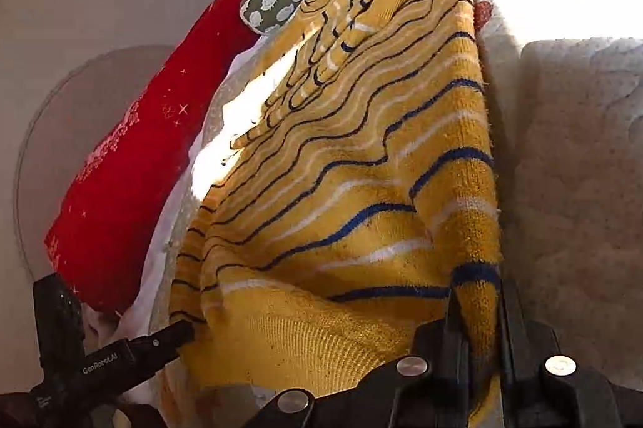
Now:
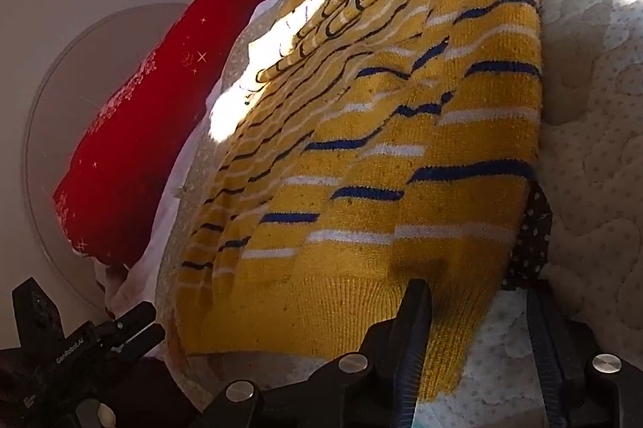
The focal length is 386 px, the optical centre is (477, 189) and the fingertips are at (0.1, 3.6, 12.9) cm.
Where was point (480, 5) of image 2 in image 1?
[428, 92]
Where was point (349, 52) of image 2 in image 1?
[310, 130]
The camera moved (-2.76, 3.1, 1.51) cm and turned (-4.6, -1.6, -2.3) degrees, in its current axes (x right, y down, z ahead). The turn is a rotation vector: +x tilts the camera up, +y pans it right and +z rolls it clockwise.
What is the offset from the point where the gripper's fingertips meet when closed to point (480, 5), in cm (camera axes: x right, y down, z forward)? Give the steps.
In image 1: (428, 92)
Lens distortion: too large to triangulate
Estimated depth: about 17.5 cm
Right of the camera: about 0.1 cm
Down from the camera: about -9.1 cm
Offset = (right, down, depth) - fingertips = (0.1, -9.1, 17.5) - (0.1, 3.6, 12.9) = (0.0, -12.7, 4.6) cm
Would the fingertips close on that exact spot? no
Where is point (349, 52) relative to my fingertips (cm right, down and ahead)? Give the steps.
In image 1: (310, 130)
Lens distortion: too large to triangulate
Estimated depth: about 26.2 cm
Right of the camera: about -9.5 cm
Down from the camera: about -10.2 cm
Offset = (right, down, depth) - fingertips = (-9.5, -10.2, 26.2) - (0.1, 3.6, 12.9) = (-9.6, -13.8, 13.3) cm
Would the fingertips close on that exact spot? no
